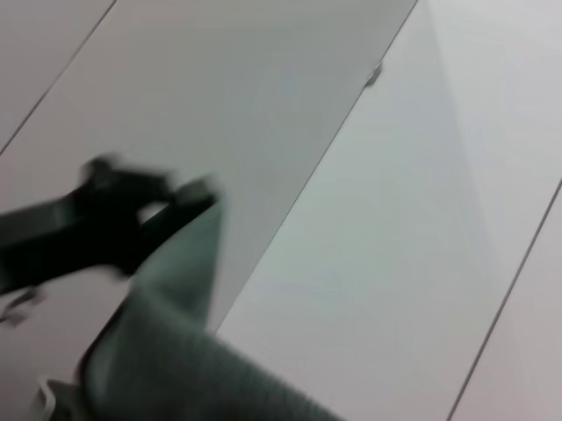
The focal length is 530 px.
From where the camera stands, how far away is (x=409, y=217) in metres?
0.741

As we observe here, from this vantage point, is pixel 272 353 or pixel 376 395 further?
pixel 272 353

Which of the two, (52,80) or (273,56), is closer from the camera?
(52,80)

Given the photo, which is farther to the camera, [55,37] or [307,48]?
[307,48]

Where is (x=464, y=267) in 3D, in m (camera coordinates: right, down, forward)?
(0.217, 0.067, 0.651)

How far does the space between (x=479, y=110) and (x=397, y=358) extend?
0.369 meters

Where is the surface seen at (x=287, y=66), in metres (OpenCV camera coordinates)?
(0.001, -0.231, 0.843)

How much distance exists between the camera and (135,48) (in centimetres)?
69.0

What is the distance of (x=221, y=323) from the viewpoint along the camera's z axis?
850 mm

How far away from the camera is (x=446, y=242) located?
2.244 feet

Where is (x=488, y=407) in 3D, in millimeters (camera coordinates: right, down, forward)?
(207, 201, 552)

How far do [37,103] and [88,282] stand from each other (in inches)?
9.27

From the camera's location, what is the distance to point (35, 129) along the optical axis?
632 mm

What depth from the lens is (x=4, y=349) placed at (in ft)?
2.139

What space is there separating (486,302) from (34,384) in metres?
0.564

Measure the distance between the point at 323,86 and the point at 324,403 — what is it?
50.8 centimetres

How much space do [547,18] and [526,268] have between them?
38.8 cm

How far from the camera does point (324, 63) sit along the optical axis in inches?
35.00

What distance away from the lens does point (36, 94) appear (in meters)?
0.626

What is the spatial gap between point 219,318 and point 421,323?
0.339 metres

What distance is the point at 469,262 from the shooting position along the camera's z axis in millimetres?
650
